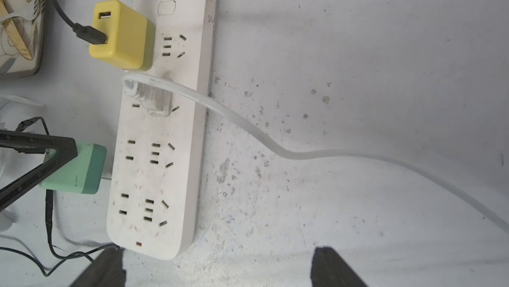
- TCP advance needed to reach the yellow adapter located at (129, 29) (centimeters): 14
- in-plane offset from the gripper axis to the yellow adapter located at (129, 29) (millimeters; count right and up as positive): [-71, 46]
